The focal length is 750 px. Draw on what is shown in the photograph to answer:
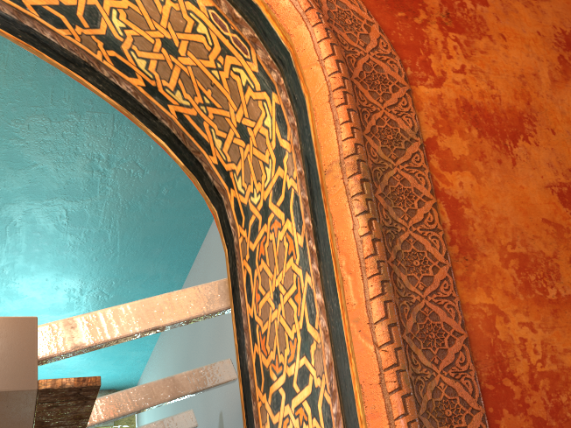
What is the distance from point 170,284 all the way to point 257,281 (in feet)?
14.0

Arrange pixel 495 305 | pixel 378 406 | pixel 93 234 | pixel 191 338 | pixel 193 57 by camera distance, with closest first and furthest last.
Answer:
pixel 378 406 → pixel 495 305 → pixel 193 57 → pixel 93 234 → pixel 191 338

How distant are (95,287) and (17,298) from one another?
632 millimetres

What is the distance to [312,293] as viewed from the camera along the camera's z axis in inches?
91.2

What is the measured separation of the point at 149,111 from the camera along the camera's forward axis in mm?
3406

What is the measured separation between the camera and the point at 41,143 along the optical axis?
4.95 metres

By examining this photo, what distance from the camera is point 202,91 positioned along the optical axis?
3066 mm

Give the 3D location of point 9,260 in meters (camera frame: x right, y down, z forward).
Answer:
(-2.12, 0.38, 6.22)

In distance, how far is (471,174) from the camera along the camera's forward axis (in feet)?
7.98

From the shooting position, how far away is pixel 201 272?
6.38 metres

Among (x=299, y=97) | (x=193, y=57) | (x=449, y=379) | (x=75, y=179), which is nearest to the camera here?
(x=449, y=379)

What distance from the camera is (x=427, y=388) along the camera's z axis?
6.43 ft

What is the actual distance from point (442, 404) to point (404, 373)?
0.17 metres

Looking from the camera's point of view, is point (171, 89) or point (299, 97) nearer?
point (299, 97)

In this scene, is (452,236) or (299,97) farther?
(299,97)

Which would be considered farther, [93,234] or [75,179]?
[93,234]

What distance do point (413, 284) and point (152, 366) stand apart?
6749mm

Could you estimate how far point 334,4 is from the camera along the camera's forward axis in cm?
259

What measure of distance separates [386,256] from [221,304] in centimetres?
134

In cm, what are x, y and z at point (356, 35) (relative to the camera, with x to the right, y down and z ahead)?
(23, -60, 256)

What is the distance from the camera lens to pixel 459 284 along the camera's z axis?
219cm

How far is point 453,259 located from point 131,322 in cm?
148

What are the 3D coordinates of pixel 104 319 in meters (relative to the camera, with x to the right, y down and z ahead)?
(-0.71, 0.43, 3.13)
